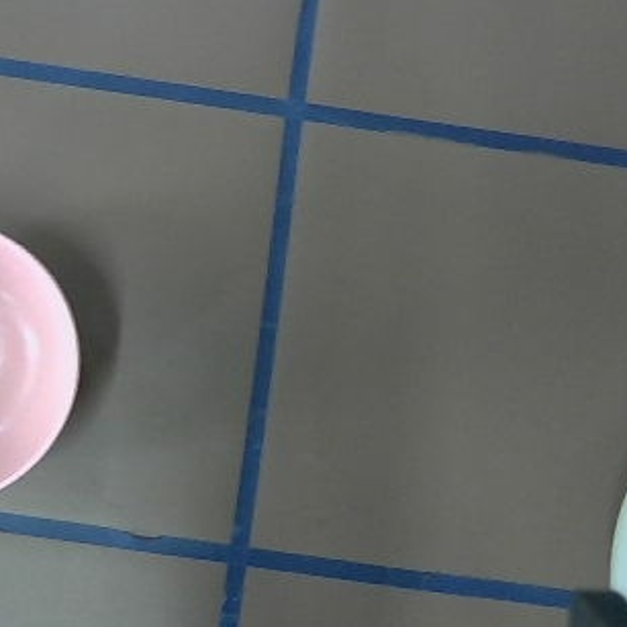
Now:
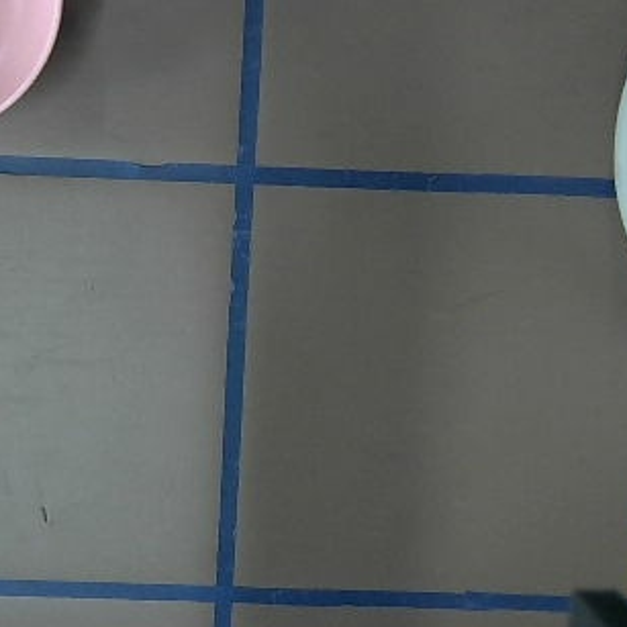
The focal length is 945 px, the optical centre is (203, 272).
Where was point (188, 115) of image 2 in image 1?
[187, 490]
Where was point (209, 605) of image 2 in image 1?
out of view
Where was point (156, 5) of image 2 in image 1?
[166, 379]
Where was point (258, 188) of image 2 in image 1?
[250, 571]
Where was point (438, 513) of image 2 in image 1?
out of view
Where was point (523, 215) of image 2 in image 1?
[517, 624]
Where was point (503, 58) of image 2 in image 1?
[501, 464]
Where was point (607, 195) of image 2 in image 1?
hidden
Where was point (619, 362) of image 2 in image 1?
out of view
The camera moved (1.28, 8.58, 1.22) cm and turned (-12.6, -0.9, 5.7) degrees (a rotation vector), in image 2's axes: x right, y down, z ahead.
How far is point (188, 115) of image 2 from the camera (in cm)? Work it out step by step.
Match in image 1: (187, 490)
Lens distortion: small
With the camera's turn undone = (187, 490) rotated by (12.6, 0.9, -5.7) degrees = (213, 279)
Parallax in y = 279 - 115 = 164 px
Pixels from centre = 279 - 272 = 7 px
Depth = (focal length * move down - pixels from centre * move ahead) / parallax = (945 * 8.58 - 7 * 1.22) / 164 = (8108.1 - 8.54) / 164 = 8099.56 / 164 = 49.4 cm
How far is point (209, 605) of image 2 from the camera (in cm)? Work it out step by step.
Match in image 1: out of view, so can't triangulate
Depth by eye ≈ 54.0 cm
